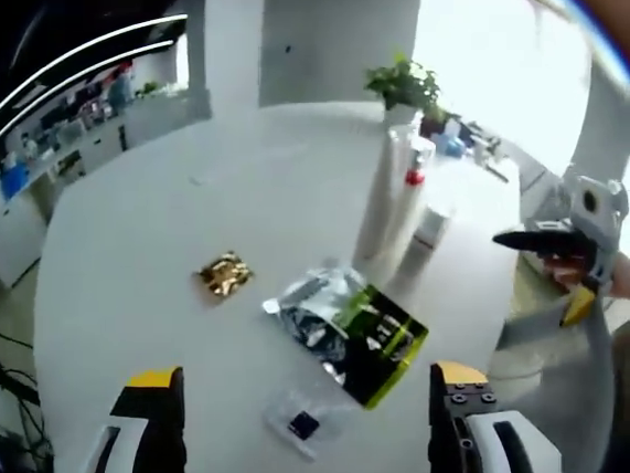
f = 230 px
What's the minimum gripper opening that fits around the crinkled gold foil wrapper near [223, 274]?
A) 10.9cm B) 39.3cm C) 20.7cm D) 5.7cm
D
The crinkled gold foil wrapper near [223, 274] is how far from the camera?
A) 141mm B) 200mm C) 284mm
C
